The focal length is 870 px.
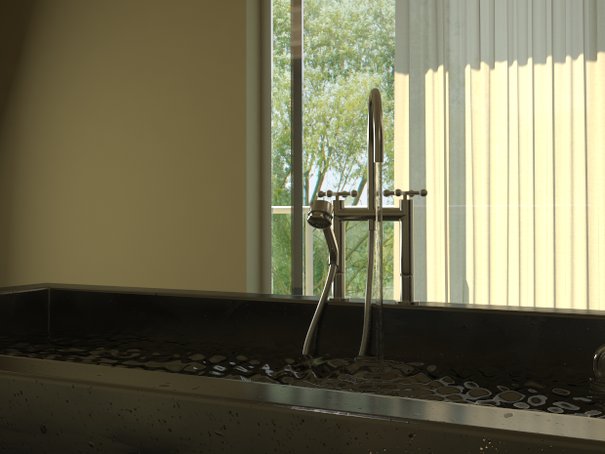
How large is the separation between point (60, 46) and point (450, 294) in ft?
9.12

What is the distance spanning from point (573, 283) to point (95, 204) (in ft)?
8.89

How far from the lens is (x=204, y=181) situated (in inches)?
185

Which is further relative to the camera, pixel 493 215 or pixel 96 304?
pixel 493 215

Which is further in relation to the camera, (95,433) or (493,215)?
(493,215)

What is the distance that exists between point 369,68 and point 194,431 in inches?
145

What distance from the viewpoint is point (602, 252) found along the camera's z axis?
3.78 m

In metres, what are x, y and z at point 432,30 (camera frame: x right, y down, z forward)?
(0.62, -0.93, 4.08)

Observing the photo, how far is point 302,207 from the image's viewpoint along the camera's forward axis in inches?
182

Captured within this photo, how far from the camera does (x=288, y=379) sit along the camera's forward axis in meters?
1.62

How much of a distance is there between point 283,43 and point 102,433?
387 centimetres

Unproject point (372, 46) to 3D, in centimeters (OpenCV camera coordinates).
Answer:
(36, -93, 444)

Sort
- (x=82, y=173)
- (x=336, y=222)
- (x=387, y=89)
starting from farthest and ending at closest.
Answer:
(x=82, y=173) > (x=387, y=89) > (x=336, y=222)

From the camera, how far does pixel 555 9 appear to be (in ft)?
12.6

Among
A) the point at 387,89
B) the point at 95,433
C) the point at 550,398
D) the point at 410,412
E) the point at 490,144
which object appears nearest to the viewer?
the point at 410,412

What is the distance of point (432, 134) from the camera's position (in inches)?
161

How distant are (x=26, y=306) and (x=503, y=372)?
1.23m

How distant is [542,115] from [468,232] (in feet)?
2.04

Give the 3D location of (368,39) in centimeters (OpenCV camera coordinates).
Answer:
(34, -97, 445)

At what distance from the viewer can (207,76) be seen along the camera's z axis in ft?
15.4

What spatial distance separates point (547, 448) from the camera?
0.78 m

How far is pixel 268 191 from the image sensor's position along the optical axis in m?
4.71

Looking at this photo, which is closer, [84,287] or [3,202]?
[84,287]
